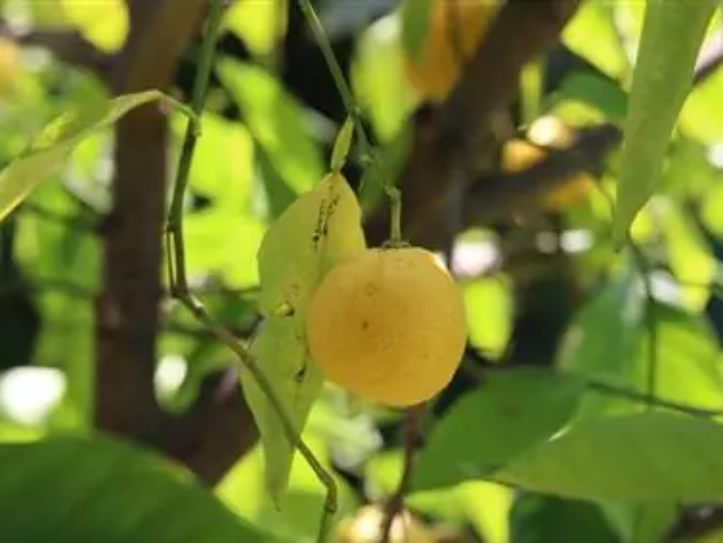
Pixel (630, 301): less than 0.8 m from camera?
no
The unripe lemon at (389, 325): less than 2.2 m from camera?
yes
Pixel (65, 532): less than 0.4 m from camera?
no
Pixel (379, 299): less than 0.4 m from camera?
no
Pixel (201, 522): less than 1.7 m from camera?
yes
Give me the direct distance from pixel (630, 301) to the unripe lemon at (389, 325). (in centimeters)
roughly 43 cm
